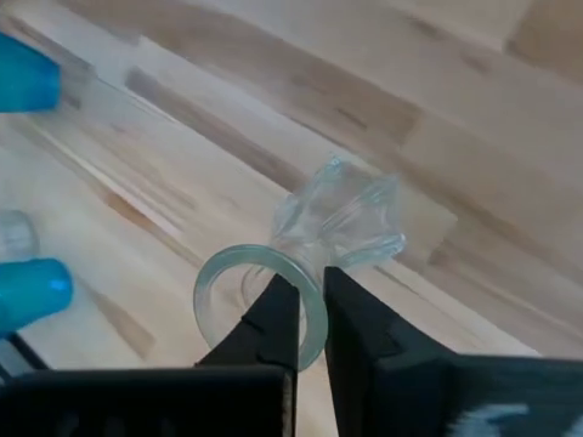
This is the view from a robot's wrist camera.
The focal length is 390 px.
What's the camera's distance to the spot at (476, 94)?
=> 22.8 cm
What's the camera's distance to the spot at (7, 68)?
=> 31.2 cm
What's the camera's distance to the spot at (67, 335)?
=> 40.0 cm
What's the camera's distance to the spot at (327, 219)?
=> 26.0 cm
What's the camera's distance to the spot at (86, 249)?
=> 37.3 cm
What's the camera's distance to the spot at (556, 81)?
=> 21.3 cm
